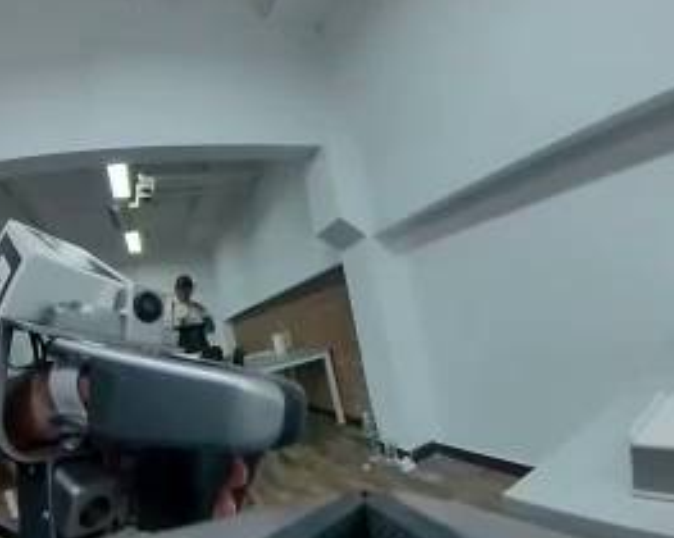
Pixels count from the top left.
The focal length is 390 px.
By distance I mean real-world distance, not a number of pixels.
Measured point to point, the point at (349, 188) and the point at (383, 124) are 0.4 metres apart.
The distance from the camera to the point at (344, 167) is 2.3 metres.
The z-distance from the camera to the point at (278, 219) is 3.8 metres.
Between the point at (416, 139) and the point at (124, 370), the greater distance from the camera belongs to the point at (416, 139).
